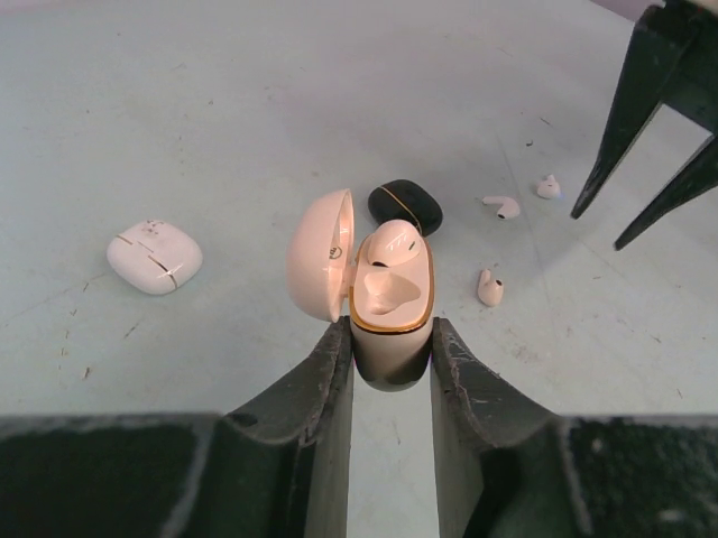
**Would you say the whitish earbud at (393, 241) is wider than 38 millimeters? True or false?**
false

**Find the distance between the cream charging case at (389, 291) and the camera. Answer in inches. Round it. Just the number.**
5

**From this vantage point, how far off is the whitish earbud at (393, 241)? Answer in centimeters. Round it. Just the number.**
14

